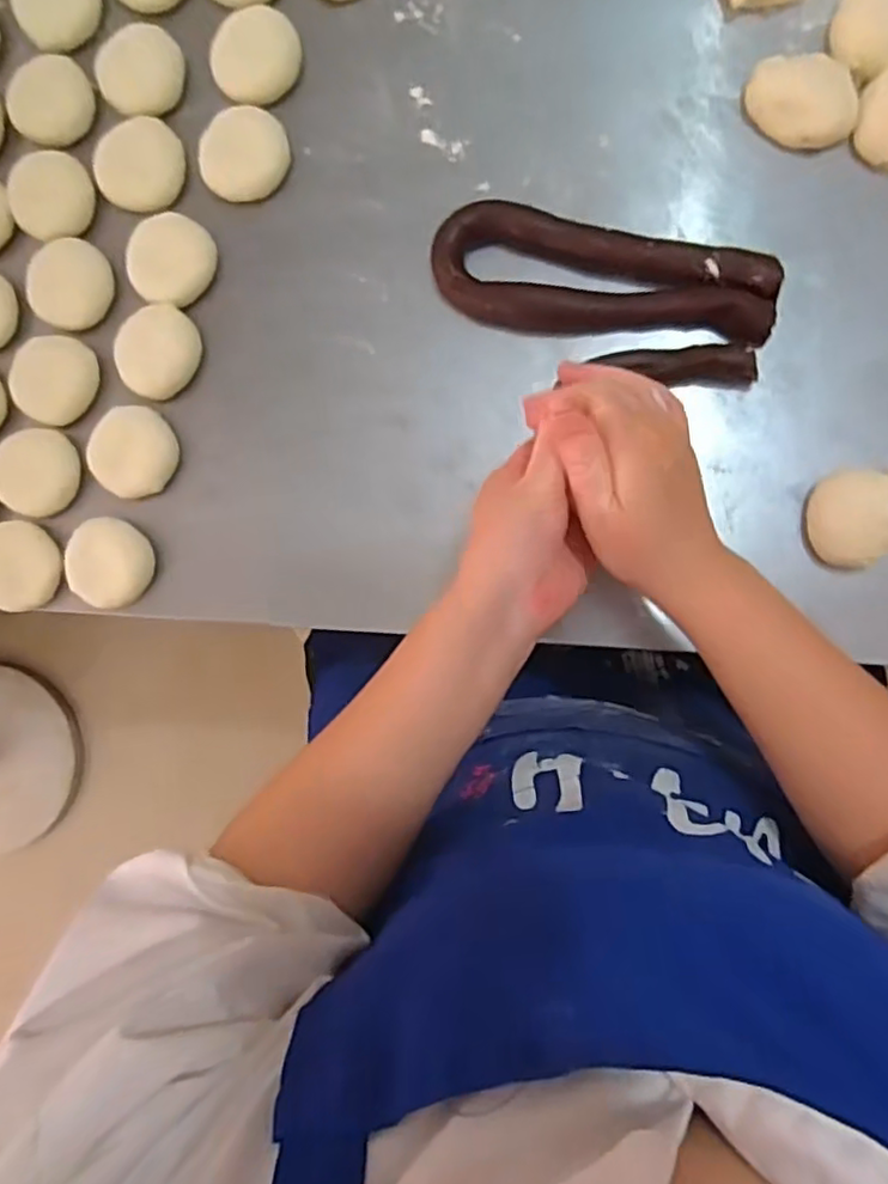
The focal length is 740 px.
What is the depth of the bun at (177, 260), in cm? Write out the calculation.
Edges: (173, 212), (174, 306)
Actual size ≈ 7.3 cm
Apparent size = √((174 − 173)² + (306 − 212)²) = 94 px
Depth = focal length × actual size ÷ apparent size = 740 × 7.3 ÷ 94 = 57.5 cm
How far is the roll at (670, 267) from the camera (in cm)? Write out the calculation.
Edges: (429, 251), (775, 322)
Actual size ≈ 25.5 cm
Apparent size = √((775 − 429)² + (322 − 251)²) = 353 px
Depth = focal length × actual size ÷ apparent size = 740 × 25.5 ÷ 353 = 53.5 cm
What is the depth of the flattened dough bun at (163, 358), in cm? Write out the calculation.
Edges: (157, 304), (157, 401)
Actual size ≈ 7.5 cm
Apparent size = 401 − 304 = 97 px
Depth = focal length × actual size ÷ apparent size = 740 × 7.5 ÷ 97 = 57.2 cm
